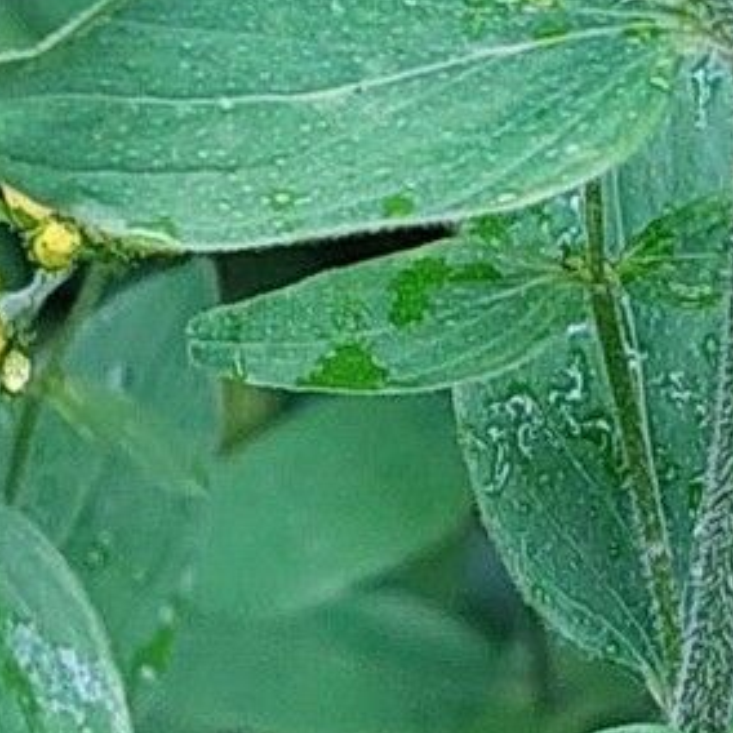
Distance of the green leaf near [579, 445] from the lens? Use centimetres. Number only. 27.1
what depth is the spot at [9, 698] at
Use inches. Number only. 10.8
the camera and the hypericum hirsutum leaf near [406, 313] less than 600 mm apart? Yes
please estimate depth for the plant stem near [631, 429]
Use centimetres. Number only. 26.4
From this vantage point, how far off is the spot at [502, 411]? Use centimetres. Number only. 27.1
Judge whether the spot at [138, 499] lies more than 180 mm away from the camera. Yes
